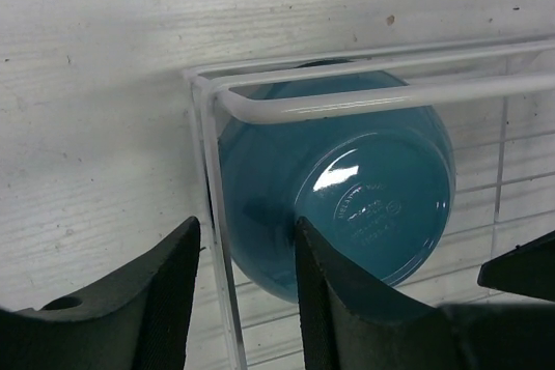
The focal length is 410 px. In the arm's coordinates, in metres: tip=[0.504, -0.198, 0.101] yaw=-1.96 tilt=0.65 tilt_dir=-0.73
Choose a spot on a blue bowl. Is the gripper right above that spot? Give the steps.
Blue bowl: pixel (369, 175)
Spot straight below the gripper: (235, 232)
Gap right in the image ≈ 0.048 m
Gap up in the image ≈ 0.024 m
Image right, in the arm's axes = (cos(yaw), sin(yaw)) = (cos(-1.96), sin(-1.96)) = (-0.379, -0.925)
Image up, in the arm's axes = (-sin(yaw), cos(yaw)) = (0.925, -0.379)
Move = gap right · image right + gap up · image up = 0.048 · (-0.379, -0.925) + 0.024 · (0.925, -0.379) = (0.004, -0.053) m
Goal = tip + move = (0.504, -0.198) + (0.004, -0.053) = (0.508, -0.251) m
Distance to move = √(0.004² + (-0.053)²) = 0.053 m
Lined up (within 0.02 m)? 0.053 ≥ 0.02, so no
